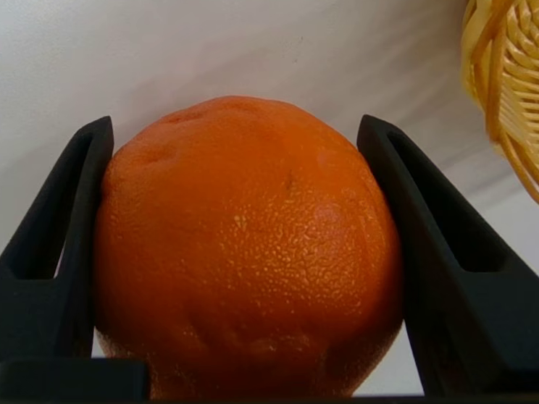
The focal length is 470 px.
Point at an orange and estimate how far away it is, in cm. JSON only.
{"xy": [248, 264], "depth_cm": 7.8}
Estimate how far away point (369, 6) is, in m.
0.153
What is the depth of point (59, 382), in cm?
6.1
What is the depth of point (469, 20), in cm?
13.7
